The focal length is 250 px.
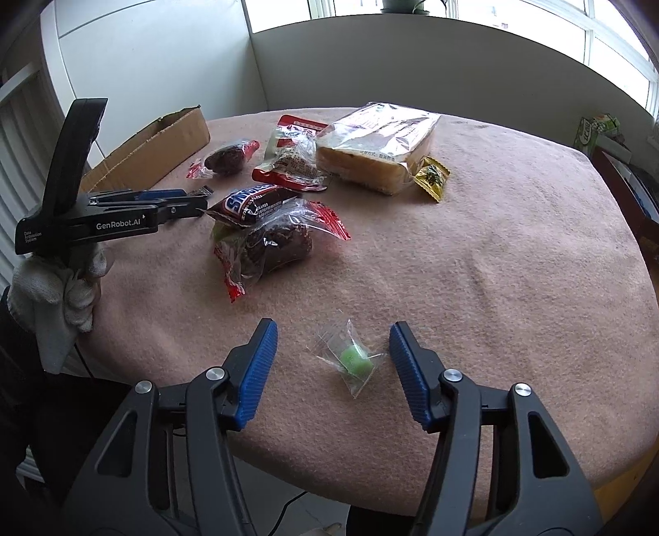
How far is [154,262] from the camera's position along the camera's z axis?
7.08 inches

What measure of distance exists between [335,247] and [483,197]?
0.132 m

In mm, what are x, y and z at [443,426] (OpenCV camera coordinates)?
(34, 50, 59)

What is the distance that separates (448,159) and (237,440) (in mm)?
279

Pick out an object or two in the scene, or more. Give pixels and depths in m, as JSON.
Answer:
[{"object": "small yellow packet", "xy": [431, 177], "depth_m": 0.189}]

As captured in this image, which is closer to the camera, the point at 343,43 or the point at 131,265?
the point at 131,265

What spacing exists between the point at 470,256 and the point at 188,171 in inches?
13.02

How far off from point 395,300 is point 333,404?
63mm

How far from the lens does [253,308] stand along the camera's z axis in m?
0.142

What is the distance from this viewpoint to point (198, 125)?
30.3cm

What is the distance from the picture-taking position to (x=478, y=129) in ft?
0.857

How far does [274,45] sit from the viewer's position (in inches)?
23.33

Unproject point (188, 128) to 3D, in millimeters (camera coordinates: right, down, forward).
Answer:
(-206, -192, 290)

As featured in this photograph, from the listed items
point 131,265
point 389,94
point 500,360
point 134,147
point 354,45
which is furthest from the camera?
point 389,94

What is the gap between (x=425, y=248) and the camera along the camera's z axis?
0.500 feet

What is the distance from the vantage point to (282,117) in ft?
0.800

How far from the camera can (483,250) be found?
145 mm

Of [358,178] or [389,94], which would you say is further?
[389,94]
